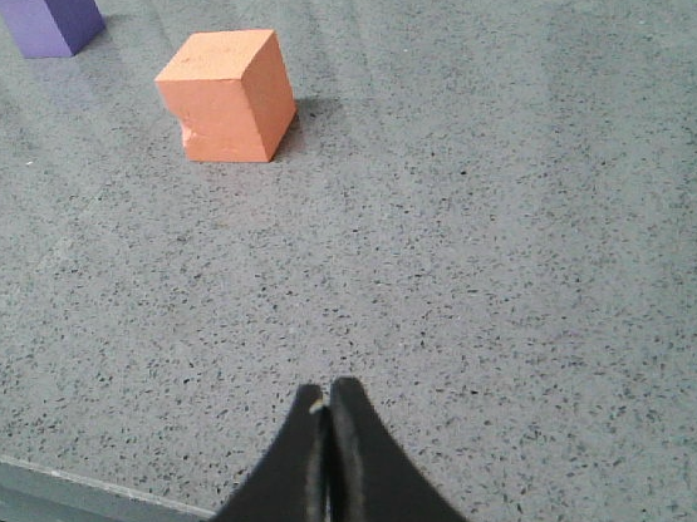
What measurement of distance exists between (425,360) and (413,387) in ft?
0.05

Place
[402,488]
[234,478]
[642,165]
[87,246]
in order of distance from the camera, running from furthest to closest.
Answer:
[87,246]
[642,165]
[234,478]
[402,488]

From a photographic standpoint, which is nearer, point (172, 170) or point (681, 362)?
point (681, 362)

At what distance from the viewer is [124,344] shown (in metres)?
0.31

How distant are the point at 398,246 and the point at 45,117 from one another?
13.31 inches

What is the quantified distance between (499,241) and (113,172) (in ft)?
0.87

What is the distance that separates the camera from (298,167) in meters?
0.39

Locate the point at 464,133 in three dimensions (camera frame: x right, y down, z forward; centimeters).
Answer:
(7.1, -7.9, 38.6)

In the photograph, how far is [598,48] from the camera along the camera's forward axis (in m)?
0.42

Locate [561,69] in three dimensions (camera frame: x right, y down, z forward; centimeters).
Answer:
(14.0, -12.6, 41.4)

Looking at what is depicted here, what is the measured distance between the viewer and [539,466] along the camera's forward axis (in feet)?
0.77

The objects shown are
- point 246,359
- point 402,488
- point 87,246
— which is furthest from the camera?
point 87,246

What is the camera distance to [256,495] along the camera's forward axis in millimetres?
76

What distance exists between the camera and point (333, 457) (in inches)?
3.66

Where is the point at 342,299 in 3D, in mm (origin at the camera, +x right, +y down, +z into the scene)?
(-3, 19, 308)

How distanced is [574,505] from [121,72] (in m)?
0.48

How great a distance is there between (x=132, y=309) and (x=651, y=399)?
248mm

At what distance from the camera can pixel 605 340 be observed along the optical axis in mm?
267

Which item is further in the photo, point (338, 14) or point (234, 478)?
point (338, 14)

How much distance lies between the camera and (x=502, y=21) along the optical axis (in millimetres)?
474

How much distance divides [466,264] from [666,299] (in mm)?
88

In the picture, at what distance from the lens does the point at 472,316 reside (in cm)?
28.7

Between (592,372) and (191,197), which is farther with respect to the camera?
(191,197)
